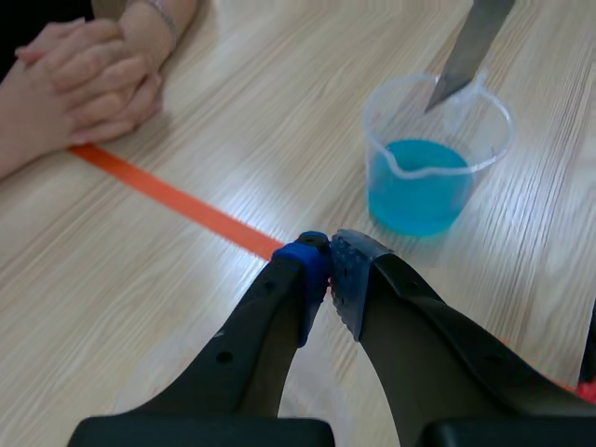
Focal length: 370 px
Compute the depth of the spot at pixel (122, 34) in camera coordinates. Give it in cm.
35.6 cm
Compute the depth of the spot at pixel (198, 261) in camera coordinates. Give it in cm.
28.6 cm
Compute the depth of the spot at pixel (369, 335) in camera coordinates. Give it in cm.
9.4 cm
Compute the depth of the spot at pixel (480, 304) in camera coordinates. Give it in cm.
25.2 cm
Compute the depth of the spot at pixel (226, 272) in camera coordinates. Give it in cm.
27.9 cm
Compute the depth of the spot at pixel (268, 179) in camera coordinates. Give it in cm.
32.8 cm
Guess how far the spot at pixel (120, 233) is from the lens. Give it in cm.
30.5 cm
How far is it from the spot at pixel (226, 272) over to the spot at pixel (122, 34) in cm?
26.5 cm
